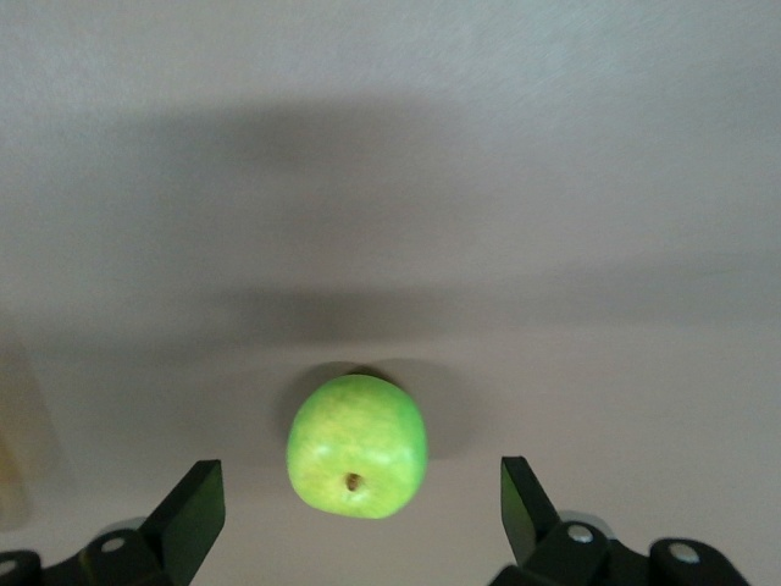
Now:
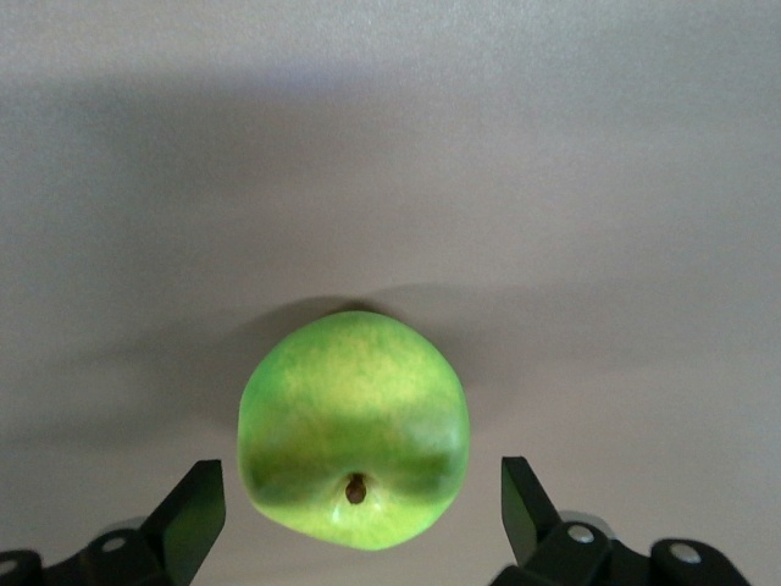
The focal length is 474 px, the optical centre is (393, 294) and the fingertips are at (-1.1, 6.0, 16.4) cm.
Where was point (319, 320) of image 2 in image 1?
[335, 379]
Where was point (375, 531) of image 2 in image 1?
[372, 505]
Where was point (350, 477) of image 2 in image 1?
[348, 476]
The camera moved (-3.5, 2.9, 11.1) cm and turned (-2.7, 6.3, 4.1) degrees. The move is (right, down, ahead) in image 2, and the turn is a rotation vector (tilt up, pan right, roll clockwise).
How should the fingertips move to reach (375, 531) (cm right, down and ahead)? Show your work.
In image 1: (372, 505)
Lens distortion: small
Without the rotation = (372, 505) rotated by (2.7, -6.3, -4.1) degrees = (335, 483)
Disparity in y = 483 − 531 = -48 px
Pixels from centre = 483 − 294 = 189 px
Depth = (focal length × move down − pixels from centre × move ahead) ÷ disparity = (474 × 2.9 − 189 × 11.1) ÷ (-48) = (1374.6 − 2097.9) ÷ (-48) = -723.3 ÷ (-48) = 15.1 cm
Right of the camera = (x − centre x) × depth ÷ focal length = (375 − 393) × 15.1 ÷ 474 = -0.6 cm
Down from the camera = (y − centre y) × depth ÷ focal length = (531 − 294) × 15.1 ÷ 474 = 7.5 cm
From the fingertips = (right, down, depth) − fingertips = (-0.6, 7.5, 15.1) − (-1.1, 6.0, 16.4) = (0.5, 1.5, -1.3) cm
Is that point where the fingertips would close? maybe
